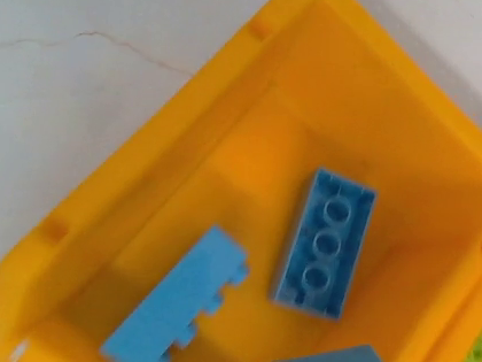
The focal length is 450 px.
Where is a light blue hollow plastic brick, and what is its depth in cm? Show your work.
Pixel: (313, 278)
Edges: (304, 309), (344, 178)
Apparent span = sqrt((344 - 304)^2 + (309 - 178)^2) = 137 px
Actual span ≈ 6.1 cm
Distance from the camera = focal length * actual span / apparent span = 450 * 6.1 / 137 = 20.0 cm
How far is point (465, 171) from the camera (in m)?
0.177
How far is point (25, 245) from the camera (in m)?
0.121
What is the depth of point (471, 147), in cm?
16.8
